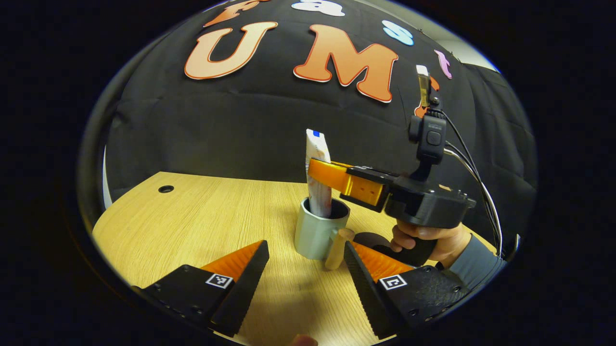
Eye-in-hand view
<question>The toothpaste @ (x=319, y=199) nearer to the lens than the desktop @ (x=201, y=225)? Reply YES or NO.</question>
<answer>YES</answer>
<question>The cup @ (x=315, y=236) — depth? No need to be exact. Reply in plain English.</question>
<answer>In this image, the depth of the cup @ (x=315, y=236) is roughly 21 centimeters.</answer>
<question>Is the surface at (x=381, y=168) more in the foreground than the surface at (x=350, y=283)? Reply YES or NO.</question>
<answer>NO</answer>
